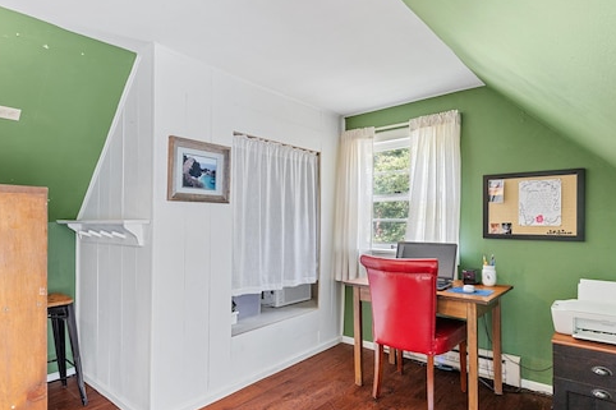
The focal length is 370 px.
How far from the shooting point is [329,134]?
150 inches

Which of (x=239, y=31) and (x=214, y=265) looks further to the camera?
(x=214, y=265)

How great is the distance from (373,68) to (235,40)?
40.8 inches

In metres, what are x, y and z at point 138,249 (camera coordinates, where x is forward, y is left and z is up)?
(2.31, 1.12, -0.29)

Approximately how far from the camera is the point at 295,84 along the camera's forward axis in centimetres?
303

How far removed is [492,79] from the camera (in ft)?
8.35

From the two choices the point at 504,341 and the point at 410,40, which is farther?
the point at 504,341

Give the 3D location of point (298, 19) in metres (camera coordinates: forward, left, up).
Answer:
(2.02, 0.06, 1.00)

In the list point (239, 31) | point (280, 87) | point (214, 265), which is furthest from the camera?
point (280, 87)

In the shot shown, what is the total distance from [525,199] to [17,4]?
3.52 metres

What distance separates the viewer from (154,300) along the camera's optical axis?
7.23 ft

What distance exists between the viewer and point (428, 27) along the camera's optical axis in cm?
215

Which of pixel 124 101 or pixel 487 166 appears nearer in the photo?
pixel 124 101

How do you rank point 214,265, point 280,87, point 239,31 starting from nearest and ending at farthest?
point 239,31 → point 214,265 → point 280,87

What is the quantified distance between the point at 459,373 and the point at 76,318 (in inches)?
127

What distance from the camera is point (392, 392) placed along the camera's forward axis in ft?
9.32

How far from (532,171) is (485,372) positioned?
5.39 ft

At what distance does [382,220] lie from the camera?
12.2ft

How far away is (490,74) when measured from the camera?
2.40 m

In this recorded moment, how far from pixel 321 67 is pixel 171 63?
1.03 m

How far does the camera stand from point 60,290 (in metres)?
2.85

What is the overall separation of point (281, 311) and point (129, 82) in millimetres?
2307

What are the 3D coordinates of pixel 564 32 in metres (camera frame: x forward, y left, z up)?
(1.00, -0.63, 0.43)
